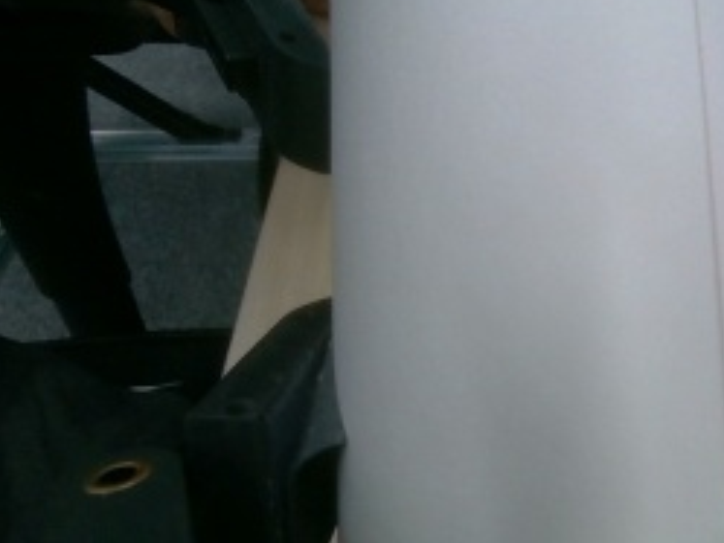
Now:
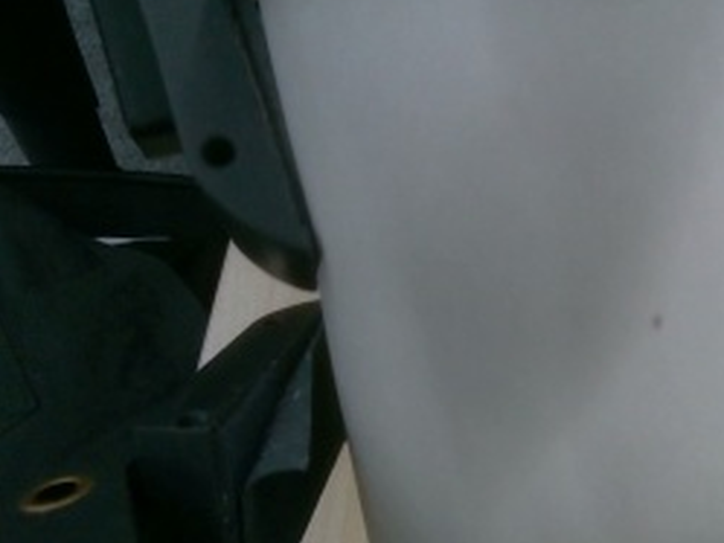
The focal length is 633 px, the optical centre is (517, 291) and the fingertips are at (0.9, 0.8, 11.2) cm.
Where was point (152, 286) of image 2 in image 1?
[174, 417]
